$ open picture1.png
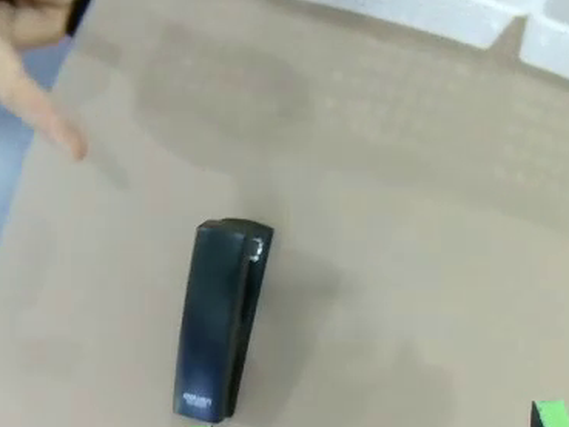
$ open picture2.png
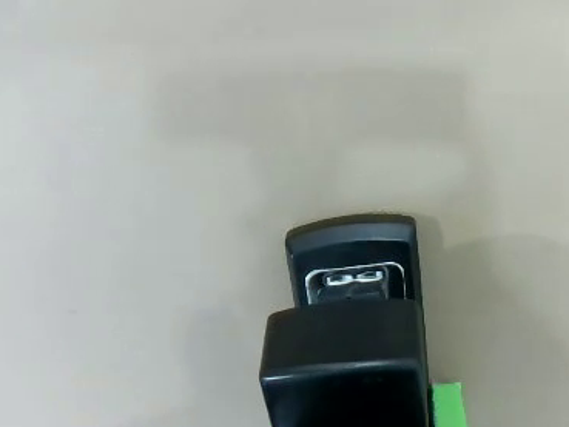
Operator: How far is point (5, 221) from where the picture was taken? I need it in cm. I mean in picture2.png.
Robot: 15.7 cm.
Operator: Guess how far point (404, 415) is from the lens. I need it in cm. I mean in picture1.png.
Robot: 31.9 cm.
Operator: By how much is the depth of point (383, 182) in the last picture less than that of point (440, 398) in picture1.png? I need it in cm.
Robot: 17.9 cm.
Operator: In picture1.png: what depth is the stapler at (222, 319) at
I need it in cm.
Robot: 28.8 cm.
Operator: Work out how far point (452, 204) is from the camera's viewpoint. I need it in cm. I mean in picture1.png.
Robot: 33.4 cm.
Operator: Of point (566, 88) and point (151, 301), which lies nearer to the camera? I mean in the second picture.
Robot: Point (566, 88).
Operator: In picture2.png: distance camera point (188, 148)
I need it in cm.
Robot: 14.4 cm.
